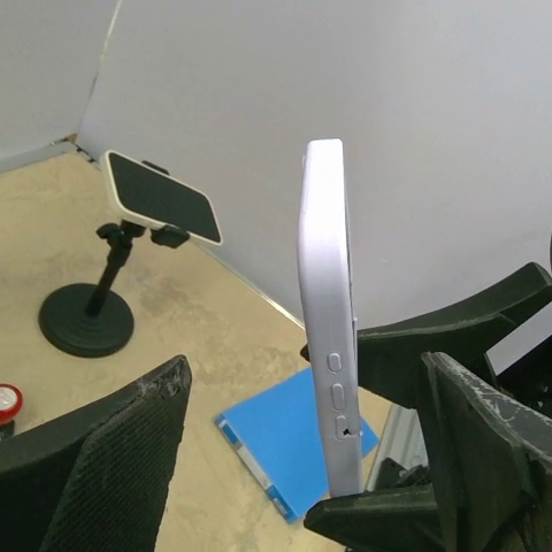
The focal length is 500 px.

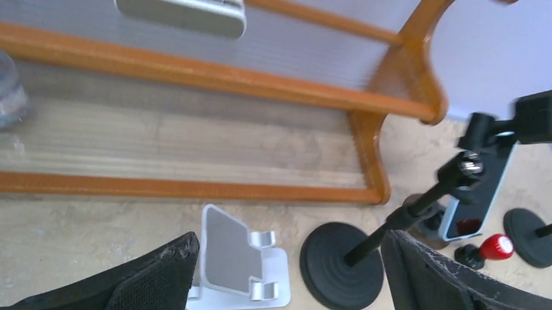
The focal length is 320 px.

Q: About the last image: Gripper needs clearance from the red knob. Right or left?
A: left
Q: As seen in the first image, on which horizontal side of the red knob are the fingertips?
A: right
